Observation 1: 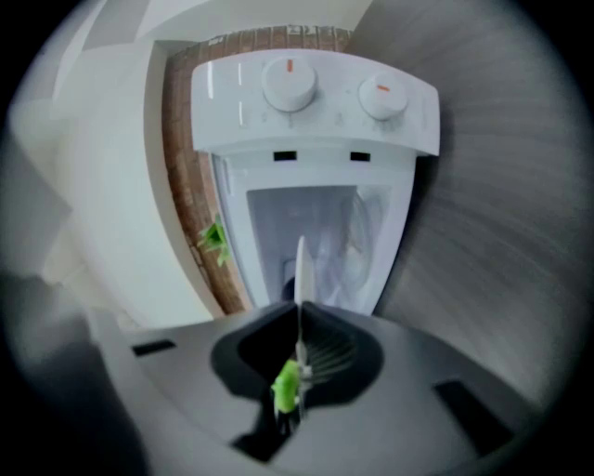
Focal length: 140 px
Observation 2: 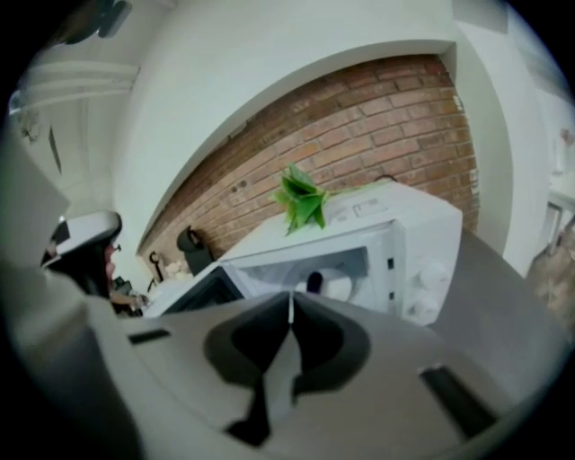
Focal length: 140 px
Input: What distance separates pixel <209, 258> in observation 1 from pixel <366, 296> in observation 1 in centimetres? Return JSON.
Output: {"result_cm": 69}
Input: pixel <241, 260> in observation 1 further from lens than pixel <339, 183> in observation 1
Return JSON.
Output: {"result": true}
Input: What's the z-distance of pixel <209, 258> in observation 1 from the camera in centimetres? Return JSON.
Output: {"result_cm": 62}
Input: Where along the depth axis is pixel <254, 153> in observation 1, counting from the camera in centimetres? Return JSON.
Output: {"result_cm": 12}
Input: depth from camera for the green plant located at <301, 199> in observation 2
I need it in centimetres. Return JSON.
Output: {"result_cm": 25}
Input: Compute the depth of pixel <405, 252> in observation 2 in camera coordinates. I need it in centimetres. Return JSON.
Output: {"result_cm": 13}
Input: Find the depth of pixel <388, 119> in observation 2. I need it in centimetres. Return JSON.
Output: {"result_cm": 34}
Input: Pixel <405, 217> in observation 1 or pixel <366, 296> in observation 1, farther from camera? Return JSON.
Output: {"result": "pixel <366, 296> in observation 1"}
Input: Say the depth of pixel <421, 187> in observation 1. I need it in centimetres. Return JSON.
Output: {"result_cm": 14}
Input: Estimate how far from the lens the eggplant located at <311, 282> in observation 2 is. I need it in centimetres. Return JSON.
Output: {"result_cm": 33}
